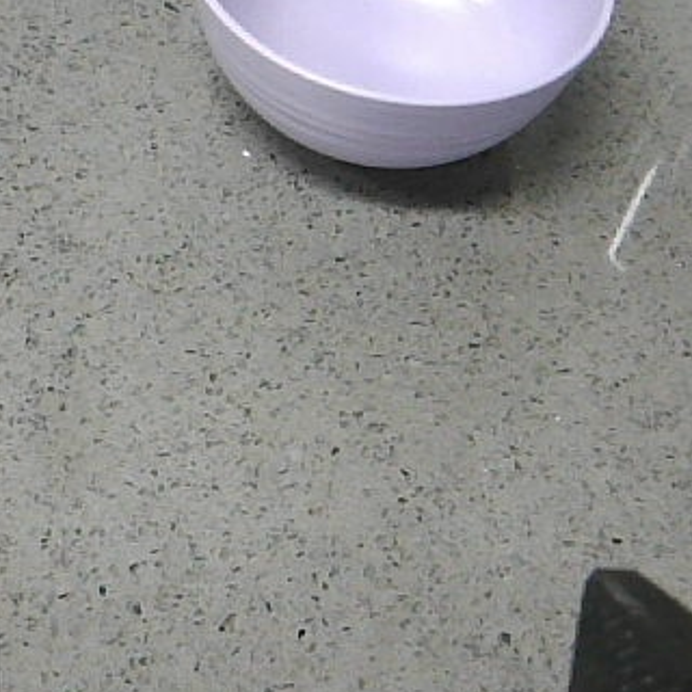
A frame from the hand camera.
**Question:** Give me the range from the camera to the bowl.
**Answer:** 38.5 cm

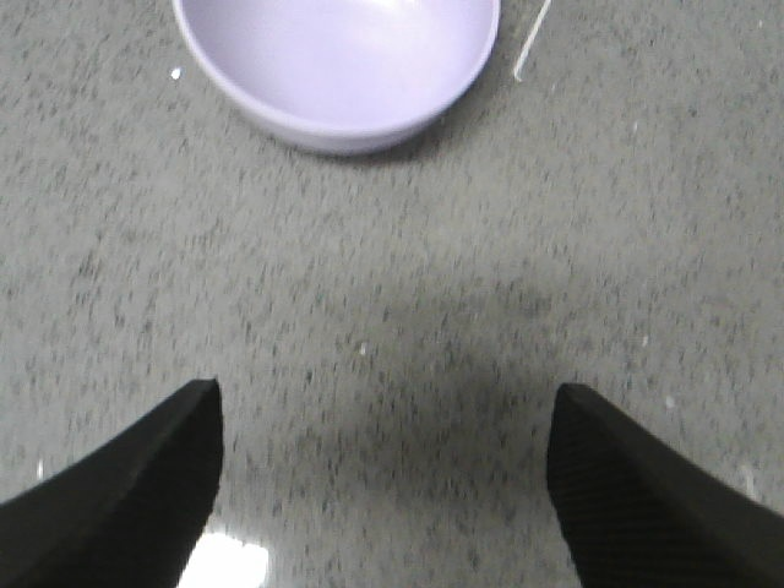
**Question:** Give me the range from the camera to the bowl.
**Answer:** 29.9 cm

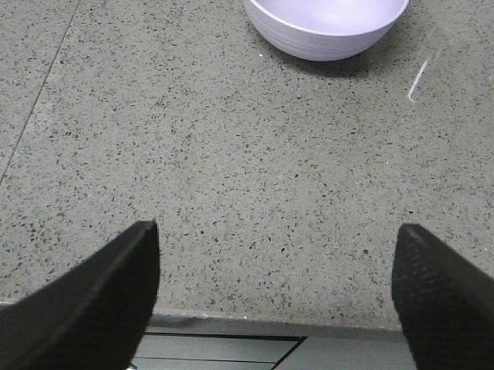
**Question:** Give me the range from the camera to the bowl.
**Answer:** 38.5 cm

